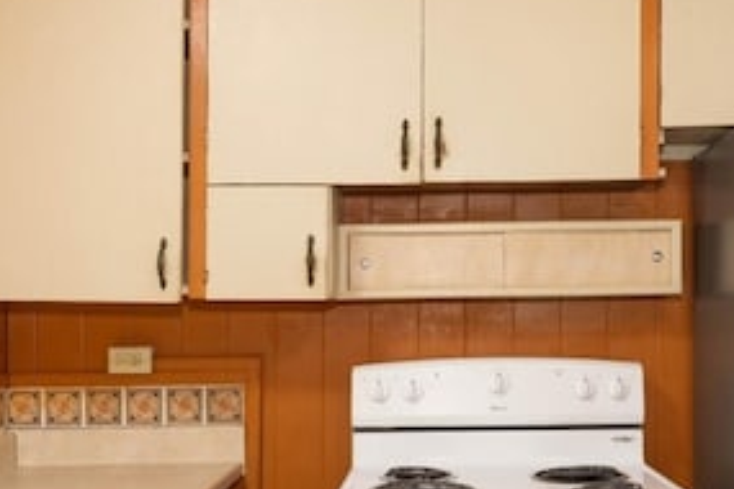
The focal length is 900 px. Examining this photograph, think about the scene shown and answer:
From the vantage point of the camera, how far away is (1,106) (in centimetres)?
221

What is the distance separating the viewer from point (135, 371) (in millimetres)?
2428

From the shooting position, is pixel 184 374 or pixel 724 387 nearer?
pixel 724 387

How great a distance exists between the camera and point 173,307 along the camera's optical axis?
8.11ft

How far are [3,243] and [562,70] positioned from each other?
1.33 m

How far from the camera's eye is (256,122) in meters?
2.15

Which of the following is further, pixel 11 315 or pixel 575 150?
pixel 11 315

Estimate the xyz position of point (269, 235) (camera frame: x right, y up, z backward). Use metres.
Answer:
(-0.22, 0.02, -2.14)

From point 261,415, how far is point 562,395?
799mm

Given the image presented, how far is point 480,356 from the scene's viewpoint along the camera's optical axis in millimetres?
2344

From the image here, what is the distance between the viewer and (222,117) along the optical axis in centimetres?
216

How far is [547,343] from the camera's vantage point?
7.66 ft

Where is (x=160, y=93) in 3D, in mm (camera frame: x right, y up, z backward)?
(-453, 330, -2168)

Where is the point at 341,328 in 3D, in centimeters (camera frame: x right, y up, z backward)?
(-6, -22, -241)

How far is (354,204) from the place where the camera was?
7.88 feet

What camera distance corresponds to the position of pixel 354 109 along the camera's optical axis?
2.12 meters

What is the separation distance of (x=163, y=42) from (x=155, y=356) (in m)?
0.80

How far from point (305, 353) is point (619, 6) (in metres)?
1.16

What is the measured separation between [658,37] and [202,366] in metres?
1.40

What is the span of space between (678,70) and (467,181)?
541 mm

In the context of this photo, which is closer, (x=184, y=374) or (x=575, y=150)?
(x=575, y=150)
